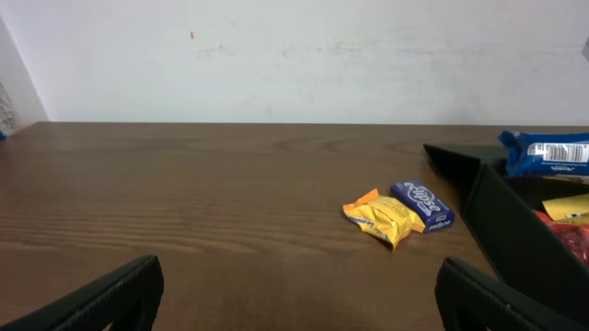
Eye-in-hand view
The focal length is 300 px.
1. If the blue wrapper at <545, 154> tows the yellow packet at <383, 217> behind it, which way is the pair heading in the image, right or left?
Right.
2. If a tool sweeps the yellow packet at <383, 217> leftward in the camera image, does the yellow packet at <383, 217> get closer to the blue wrapper?
No.
3. Scanning this photo from bottom to top, which do you reach first, the blue wrapper or the yellow packet at <383, 217>?
The yellow packet.
